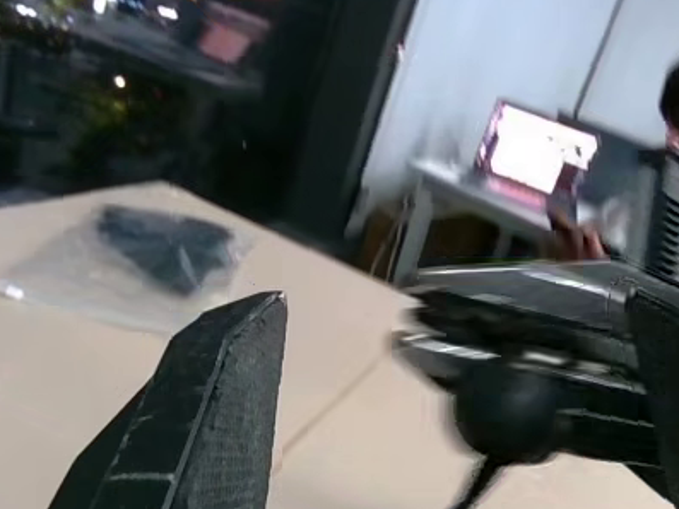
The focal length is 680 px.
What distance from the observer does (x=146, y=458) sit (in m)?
0.064

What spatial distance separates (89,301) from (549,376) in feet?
1.578

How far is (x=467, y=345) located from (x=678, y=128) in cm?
88.7

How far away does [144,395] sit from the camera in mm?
73

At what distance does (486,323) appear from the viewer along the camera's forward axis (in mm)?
124

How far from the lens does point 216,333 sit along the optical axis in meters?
0.081

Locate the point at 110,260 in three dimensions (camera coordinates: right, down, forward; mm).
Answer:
(-200, 5, 613)

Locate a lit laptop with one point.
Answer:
(536, 151)

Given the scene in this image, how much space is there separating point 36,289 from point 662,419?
1.729ft

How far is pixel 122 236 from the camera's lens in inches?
25.02

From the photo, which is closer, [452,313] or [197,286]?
[452,313]

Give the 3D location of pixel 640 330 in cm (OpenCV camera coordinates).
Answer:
(4.5, 1.1, 9.8)

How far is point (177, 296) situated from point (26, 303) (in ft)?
0.381

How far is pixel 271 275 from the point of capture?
69.1cm

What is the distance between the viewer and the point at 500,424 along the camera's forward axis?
11.3 centimetres

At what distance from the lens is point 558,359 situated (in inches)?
4.97
